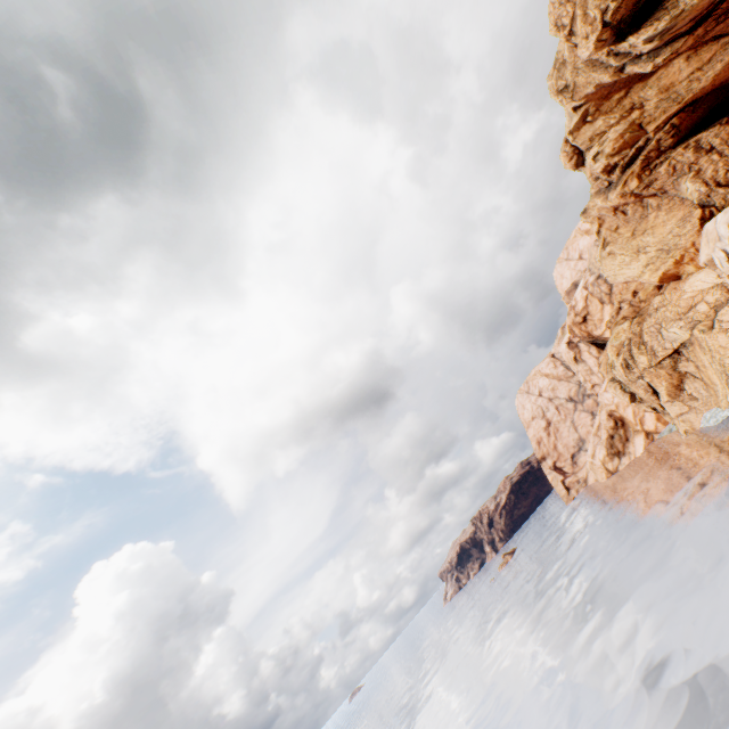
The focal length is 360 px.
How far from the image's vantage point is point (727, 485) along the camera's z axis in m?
29.8

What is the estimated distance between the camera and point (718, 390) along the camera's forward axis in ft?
142

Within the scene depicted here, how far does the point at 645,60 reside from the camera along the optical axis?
1103 inches

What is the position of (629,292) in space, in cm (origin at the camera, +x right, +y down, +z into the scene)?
(4443, -1214, 6116)

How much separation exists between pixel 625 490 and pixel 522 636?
25.9m

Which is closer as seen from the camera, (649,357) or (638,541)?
(638,541)

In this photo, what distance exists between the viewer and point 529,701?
3195 cm

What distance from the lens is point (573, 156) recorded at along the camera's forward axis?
4462 cm

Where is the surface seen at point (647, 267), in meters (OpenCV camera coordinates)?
(39.75, -13.68, 51.19)

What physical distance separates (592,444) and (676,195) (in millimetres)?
49738

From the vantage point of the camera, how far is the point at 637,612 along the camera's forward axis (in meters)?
27.6

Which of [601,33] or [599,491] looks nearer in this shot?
[601,33]

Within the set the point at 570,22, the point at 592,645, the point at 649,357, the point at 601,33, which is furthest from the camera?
the point at 649,357

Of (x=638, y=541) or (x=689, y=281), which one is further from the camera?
(x=689, y=281)

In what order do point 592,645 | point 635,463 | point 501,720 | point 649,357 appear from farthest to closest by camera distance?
1. point 635,463
2. point 649,357
3. point 501,720
4. point 592,645

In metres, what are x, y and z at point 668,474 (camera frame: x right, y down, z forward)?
(36.49, 13.21, 43.81)

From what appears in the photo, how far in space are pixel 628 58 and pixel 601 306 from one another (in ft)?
174

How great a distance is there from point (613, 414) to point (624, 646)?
53955 mm

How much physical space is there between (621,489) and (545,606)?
22.7 meters

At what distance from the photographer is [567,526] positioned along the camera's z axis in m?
70.1

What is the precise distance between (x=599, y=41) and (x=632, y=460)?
63.6m

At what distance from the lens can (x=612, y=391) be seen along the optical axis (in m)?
60.0

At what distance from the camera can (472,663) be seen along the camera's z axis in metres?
57.1
